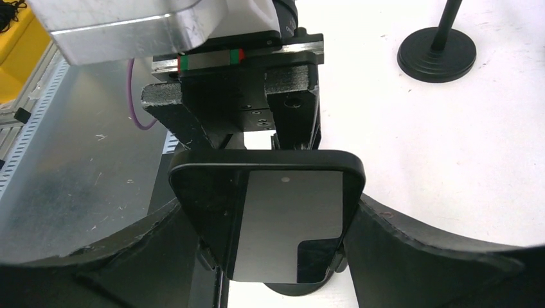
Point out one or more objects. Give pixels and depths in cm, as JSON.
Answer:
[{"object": "dark screen", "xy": [290, 219], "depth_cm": 11.7}]

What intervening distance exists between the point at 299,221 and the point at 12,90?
2102 millimetres

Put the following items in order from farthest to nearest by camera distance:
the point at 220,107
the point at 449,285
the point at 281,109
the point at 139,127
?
the point at 139,127
the point at 220,107
the point at 281,109
the point at 449,285

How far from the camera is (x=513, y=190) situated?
334mm

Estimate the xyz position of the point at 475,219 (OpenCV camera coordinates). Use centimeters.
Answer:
(24.1, 7.6, 32.7)

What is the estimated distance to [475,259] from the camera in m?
0.060

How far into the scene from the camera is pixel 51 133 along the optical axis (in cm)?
56.3

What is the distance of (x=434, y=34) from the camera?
0.454m

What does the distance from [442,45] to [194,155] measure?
1.569 ft

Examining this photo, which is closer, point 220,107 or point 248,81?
point 248,81

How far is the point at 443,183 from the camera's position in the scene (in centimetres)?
35.5

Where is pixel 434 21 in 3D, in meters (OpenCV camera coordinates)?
(0.289, -0.241, 0.490)

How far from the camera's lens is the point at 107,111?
55.9cm

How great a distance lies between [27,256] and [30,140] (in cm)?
25.8

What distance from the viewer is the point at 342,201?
0.108m

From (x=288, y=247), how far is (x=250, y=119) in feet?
0.237

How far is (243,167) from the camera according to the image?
0.305ft

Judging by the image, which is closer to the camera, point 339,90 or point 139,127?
point 339,90
